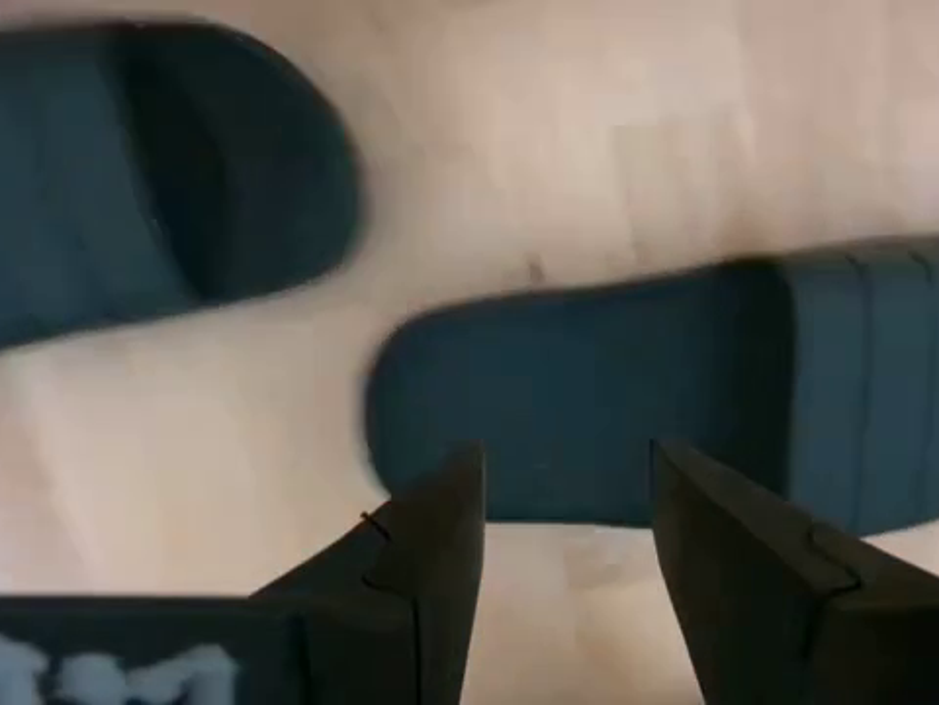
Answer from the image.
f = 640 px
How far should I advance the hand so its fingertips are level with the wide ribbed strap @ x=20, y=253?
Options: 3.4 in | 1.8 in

3.4 in

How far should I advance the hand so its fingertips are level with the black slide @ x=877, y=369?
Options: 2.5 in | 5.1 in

2.5 in

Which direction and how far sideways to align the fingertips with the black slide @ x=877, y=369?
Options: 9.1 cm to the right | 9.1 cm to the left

9.1 cm to the right

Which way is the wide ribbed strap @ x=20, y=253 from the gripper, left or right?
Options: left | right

left

